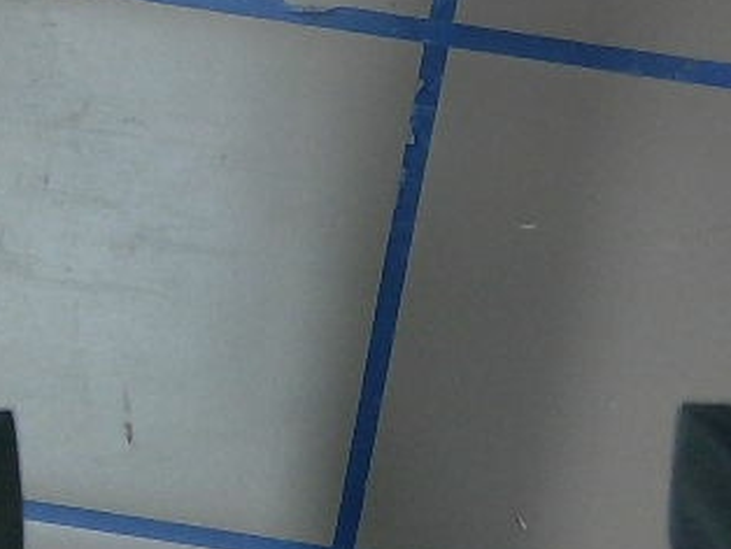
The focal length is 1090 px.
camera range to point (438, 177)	44.9 centimetres
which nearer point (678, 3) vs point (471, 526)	point (678, 3)
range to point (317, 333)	46.8 centimetres
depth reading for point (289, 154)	44.4 centimetres
